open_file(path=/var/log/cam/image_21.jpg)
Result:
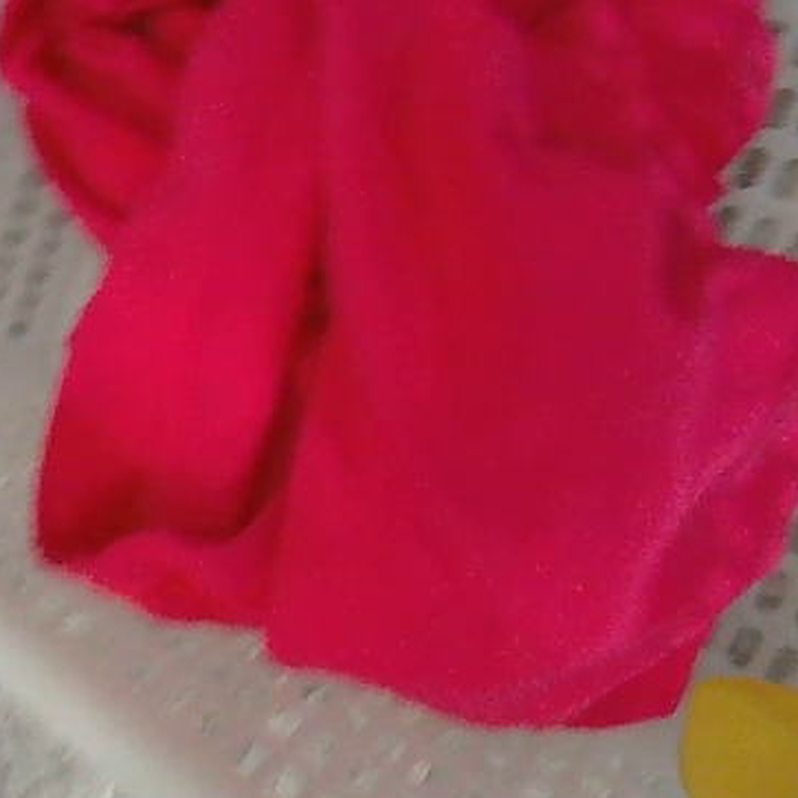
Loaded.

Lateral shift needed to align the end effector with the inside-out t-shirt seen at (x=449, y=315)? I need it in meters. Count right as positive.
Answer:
0.027
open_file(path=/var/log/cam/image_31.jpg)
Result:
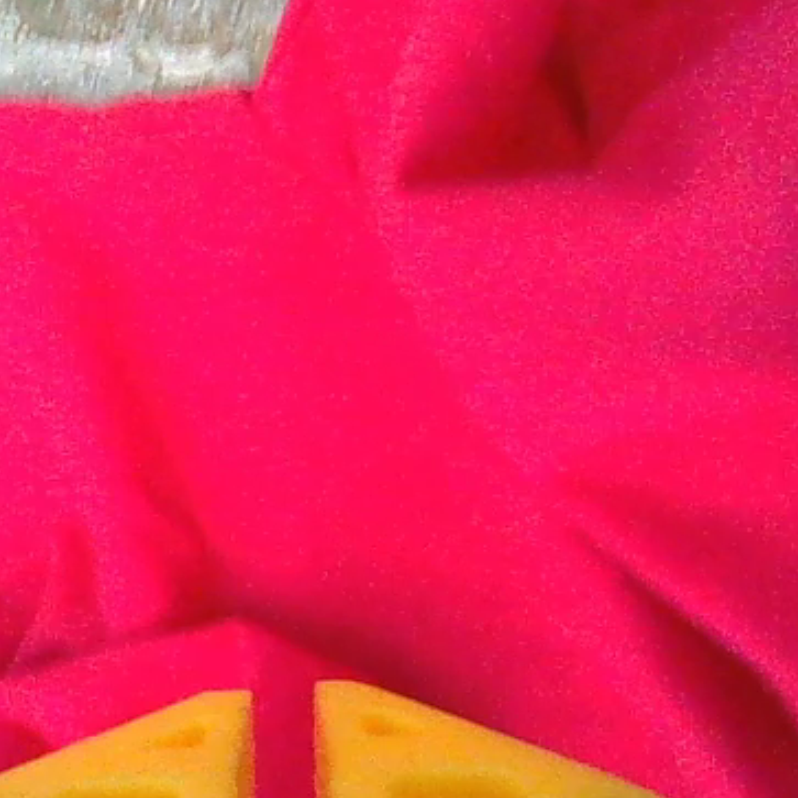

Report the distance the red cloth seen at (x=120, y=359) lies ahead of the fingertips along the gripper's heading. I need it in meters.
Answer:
0.108
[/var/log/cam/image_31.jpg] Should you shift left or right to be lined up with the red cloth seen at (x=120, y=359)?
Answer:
left
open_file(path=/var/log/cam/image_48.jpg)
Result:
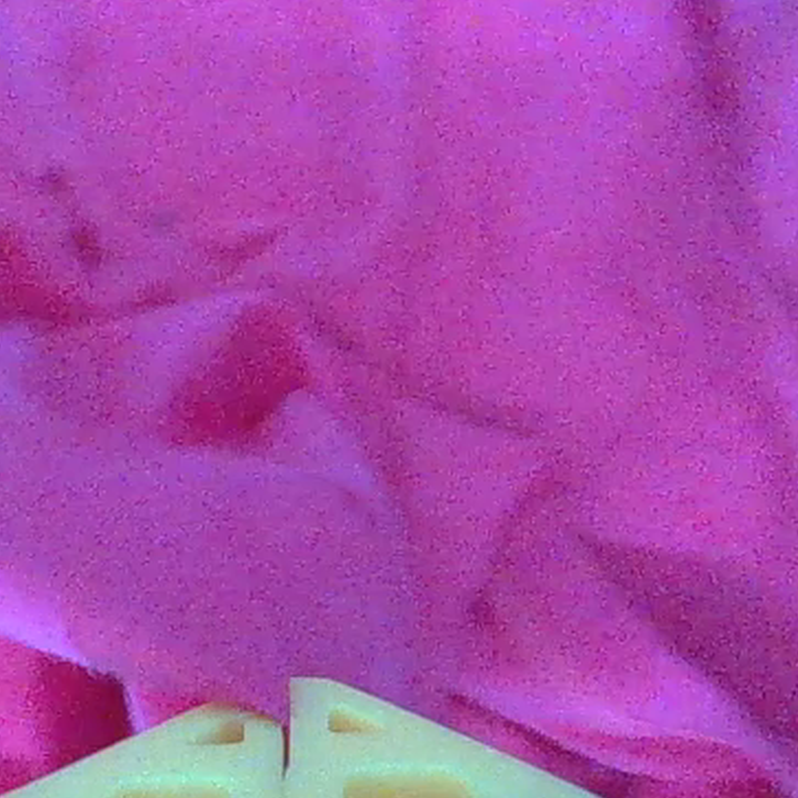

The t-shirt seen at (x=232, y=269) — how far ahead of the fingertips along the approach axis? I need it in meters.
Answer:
0.162
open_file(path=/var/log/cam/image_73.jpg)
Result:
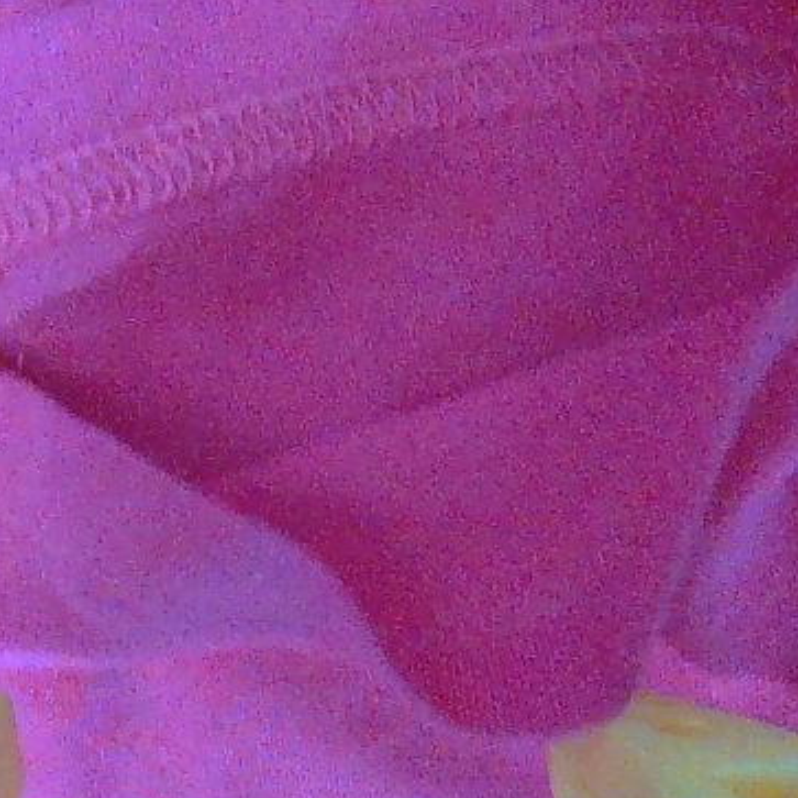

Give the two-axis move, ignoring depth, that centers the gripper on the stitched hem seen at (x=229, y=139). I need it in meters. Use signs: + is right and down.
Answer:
-0.006, -0.057
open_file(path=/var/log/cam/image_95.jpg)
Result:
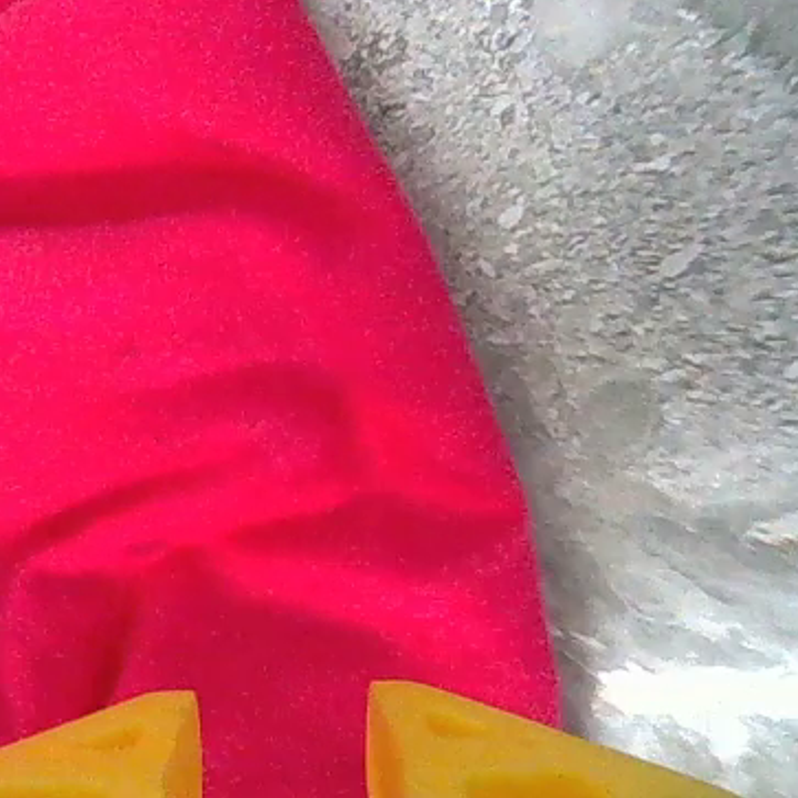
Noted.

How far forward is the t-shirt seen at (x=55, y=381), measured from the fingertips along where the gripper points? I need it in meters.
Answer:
0.055
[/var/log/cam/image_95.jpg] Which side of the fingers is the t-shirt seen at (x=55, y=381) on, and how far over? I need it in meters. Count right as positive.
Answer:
-0.035
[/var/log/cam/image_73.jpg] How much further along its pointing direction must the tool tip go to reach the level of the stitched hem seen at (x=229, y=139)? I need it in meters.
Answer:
0.037
